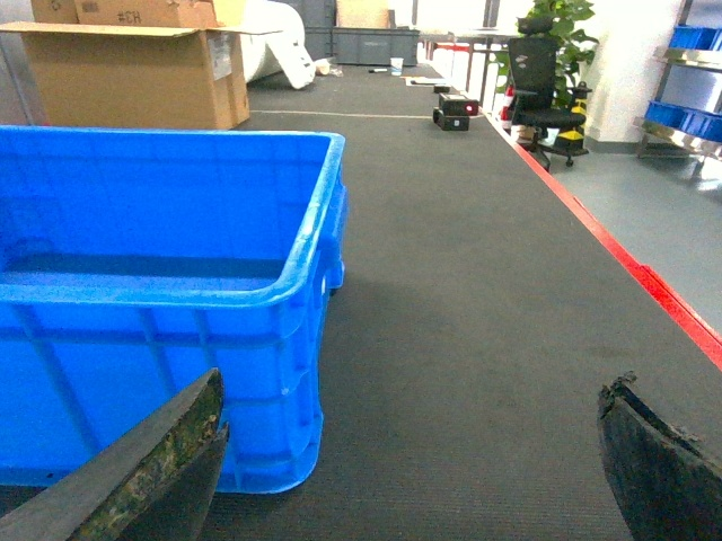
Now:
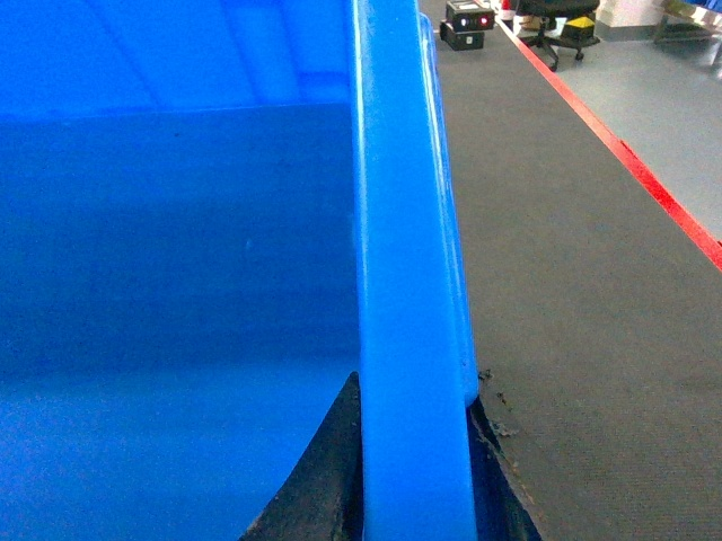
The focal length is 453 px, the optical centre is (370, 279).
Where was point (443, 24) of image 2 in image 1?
[437, 110]
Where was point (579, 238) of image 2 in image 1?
[523, 255]
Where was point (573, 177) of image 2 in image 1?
[527, 217]
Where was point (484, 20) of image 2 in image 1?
[469, 108]
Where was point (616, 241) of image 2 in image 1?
[554, 259]
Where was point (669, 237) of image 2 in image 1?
[600, 258]
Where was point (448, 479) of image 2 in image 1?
on the gripper
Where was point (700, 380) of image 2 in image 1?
[604, 347]
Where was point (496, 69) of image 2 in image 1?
[476, 144]
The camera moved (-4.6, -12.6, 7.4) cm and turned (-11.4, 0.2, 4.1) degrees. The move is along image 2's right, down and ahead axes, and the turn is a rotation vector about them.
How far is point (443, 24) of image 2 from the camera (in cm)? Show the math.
In image 1: (437, 110)
Lens distortion: small
Corrected for the turn = (437, 110) rotated by (11.4, -0.2, -4.1) degrees = (425, -7)
Disparity in y = -7 - 24 = -31 px
Pixels from centre = -7 - 279 = -286 px
Depth = (focal length * move down - pixels from centre * move ahead) / disparity = (453 * (-12.6) - (-286) * 7.4) / (-31) = (-5707.8 - (-2116.4)) / (-31) = -3591.4 / (-31) = 115.9 cm
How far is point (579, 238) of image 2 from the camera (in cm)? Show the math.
In image 1: (523, 255)
Lens distortion: small
Corrected for the turn = (523, 255) rotated by (11.4, -0.2, -4.1) degrees = (521, 151)
Disparity in y = 151 - 238 = -87 px
Pixels from centre = 151 - 279 = -128 px
Depth = (focal length * move down - pixels from centre * move ahead) / disparity = (453 * (-12.6) - (-128) * 7.4) / (-87) = (-5707.8 - (-947.2)) / (-87) = -4760.6 / (-87) = 54.7 cm
